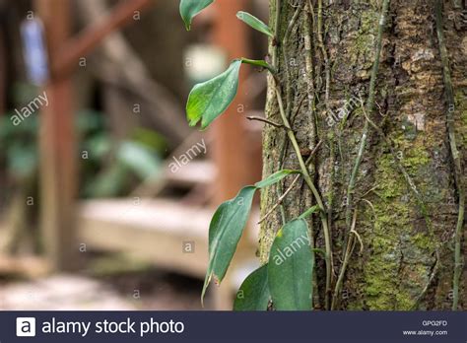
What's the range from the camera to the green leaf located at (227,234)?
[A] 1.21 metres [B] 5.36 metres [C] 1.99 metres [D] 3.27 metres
[A] 1.21 metres
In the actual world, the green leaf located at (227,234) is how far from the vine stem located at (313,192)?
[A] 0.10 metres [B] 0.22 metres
[A] 0.10 metres
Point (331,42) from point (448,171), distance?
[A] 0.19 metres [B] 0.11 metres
[A] 0.19 metres
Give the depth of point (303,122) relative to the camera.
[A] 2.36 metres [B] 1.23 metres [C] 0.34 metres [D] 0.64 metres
[B] 1.23 metres
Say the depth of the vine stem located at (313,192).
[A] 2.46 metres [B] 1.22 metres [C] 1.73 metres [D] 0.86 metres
[B] 1.22 metres
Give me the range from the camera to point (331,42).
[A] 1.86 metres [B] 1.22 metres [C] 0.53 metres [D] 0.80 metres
[B] 1.22 metres
